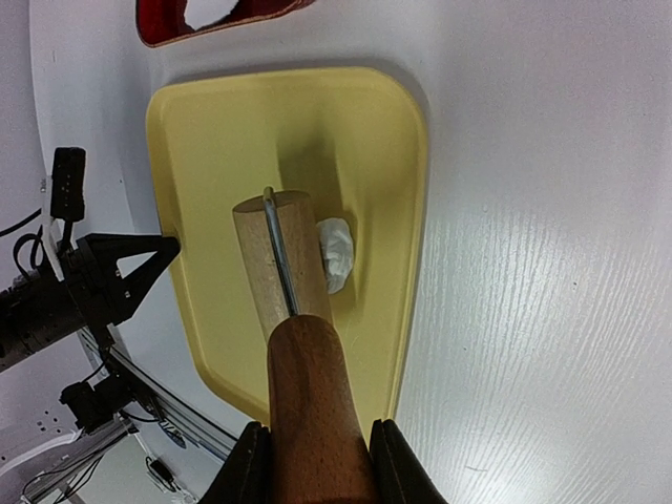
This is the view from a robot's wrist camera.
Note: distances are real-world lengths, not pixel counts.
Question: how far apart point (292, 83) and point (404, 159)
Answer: In the real scene, point (292, 83) and point (404, 159) are separated by 7.5 centimetres, point to point.

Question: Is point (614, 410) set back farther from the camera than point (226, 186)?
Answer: No.

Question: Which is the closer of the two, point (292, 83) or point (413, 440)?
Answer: Checking point (292, 83) against point (413, 440), the one with less depth is point (292, 83).

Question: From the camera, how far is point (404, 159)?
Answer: The range from the camera to point (404, 159) is 16.6 centimetres.

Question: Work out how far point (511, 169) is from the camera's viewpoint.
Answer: From the lens, point (511, 169) is about 14.2 centimetres away.

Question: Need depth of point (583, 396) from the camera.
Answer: The distance between the lens and point (583, 396) is 15.7 centimetres.

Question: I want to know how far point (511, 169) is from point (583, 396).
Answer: The real-world distance between point (511, 169) and point (583, 396) is approximately 13.3 centimetres.

